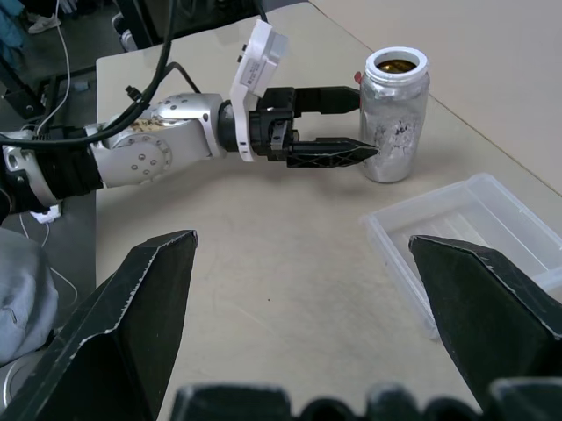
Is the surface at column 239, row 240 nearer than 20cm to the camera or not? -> no
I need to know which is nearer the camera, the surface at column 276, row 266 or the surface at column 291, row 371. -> It looks like the surface at column 291, row 371 is nearer.
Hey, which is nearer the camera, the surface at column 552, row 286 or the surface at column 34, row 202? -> The closer one is the surface at column 552, row 286.
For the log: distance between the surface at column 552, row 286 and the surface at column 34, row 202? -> It comes to 40.4cm.
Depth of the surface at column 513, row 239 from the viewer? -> Estimated at 27.7cm.
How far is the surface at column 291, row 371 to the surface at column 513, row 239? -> ~20.6cm
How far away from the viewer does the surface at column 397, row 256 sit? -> 26.1cm from the camera.
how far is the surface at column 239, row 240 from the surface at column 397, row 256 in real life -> The distance is about 13.9cm.
